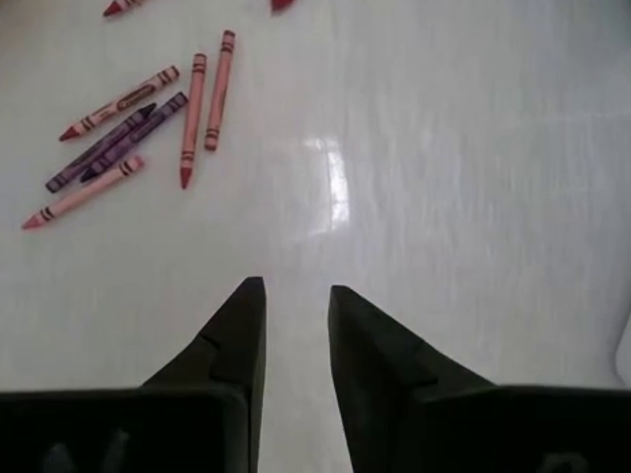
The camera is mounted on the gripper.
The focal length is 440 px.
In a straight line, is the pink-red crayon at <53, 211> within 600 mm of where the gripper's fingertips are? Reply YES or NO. YES.
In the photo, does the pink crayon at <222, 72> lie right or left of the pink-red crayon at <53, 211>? right
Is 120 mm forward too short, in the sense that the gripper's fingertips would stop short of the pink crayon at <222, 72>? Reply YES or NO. YES.
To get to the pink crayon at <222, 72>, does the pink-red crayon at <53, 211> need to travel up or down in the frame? up
